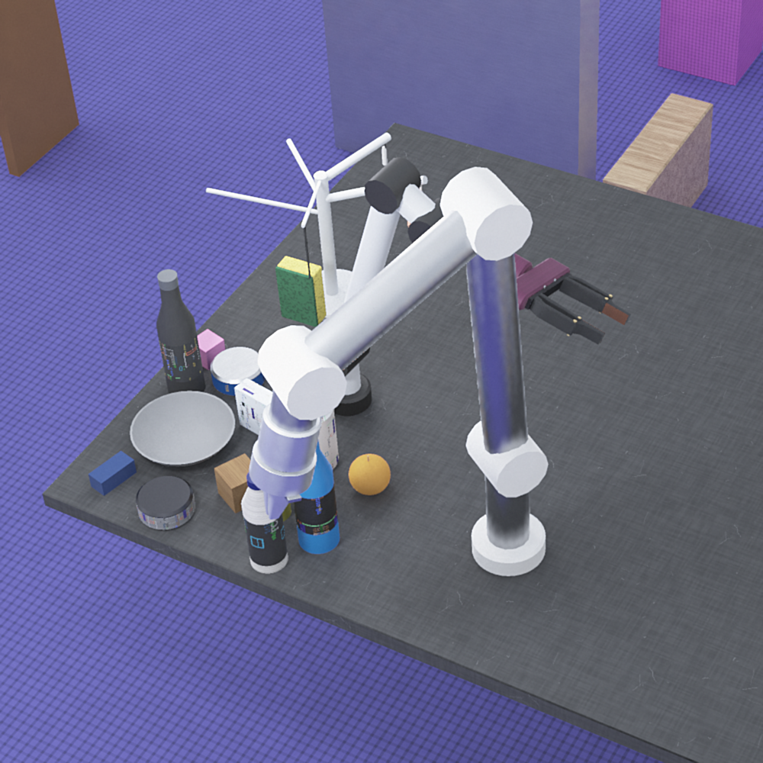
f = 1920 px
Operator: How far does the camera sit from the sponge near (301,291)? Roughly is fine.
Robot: 3.0 metres
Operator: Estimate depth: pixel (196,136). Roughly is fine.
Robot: 4.7 metres
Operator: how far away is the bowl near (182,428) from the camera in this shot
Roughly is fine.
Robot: 3.0 metres
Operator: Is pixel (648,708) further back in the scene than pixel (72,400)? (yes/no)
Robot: No
